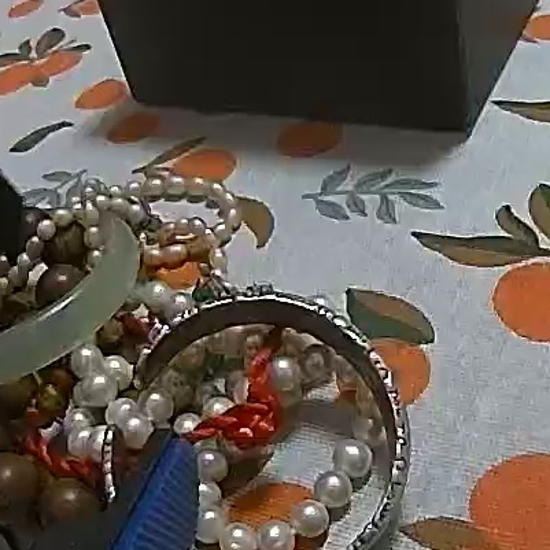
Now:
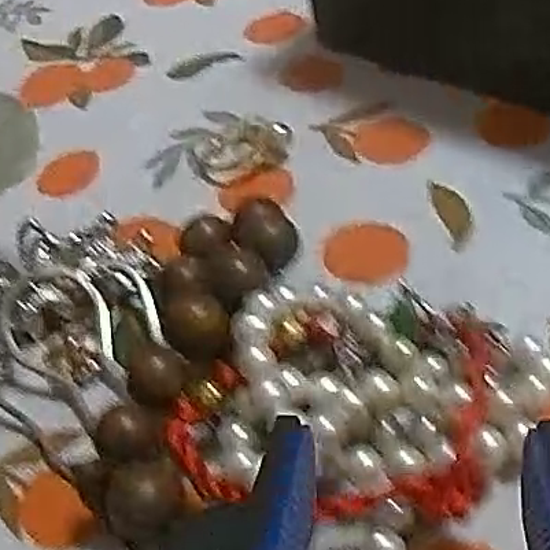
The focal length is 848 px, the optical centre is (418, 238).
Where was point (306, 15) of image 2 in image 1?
[122, 77]
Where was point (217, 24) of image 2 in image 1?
[52, 100]
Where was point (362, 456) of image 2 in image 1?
[186, 423]
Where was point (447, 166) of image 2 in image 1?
[251, 181]
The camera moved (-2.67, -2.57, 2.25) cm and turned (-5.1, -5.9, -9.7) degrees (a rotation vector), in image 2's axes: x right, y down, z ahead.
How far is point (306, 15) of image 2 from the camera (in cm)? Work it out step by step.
Match in image 1: (122, 77)
Lens distortion: too large to triangulate
Depth ~ 28.9 cm
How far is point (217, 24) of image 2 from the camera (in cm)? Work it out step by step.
Match in image 1: (52, 100)
Lens distortion: too large to triangulate
Depth ~ 29.0 cm
